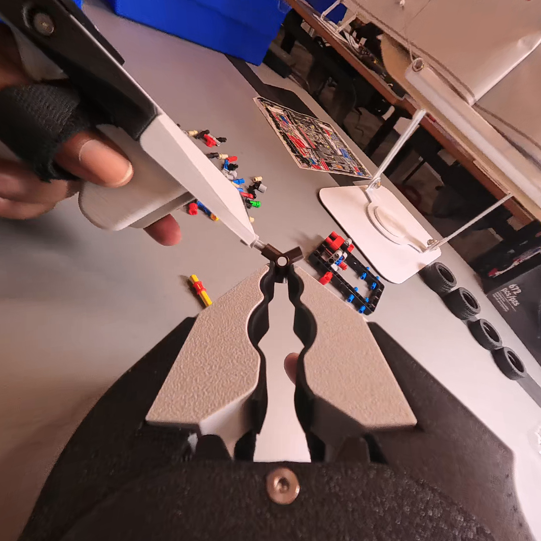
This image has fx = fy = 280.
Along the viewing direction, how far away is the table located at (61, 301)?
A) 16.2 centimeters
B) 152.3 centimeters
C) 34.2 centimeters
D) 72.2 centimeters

A) 16.2 centimeters

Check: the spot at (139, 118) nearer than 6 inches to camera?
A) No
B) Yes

B) Yes

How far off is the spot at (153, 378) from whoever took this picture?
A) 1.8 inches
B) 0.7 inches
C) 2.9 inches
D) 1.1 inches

C) 2.9 inches

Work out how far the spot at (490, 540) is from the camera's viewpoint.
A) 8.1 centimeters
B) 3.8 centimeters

B) 3.8 centimeters

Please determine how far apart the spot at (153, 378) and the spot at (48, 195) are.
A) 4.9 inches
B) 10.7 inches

A) 4.9 inches

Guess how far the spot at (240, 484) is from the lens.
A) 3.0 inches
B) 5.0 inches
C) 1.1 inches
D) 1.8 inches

D) 1.8 inches

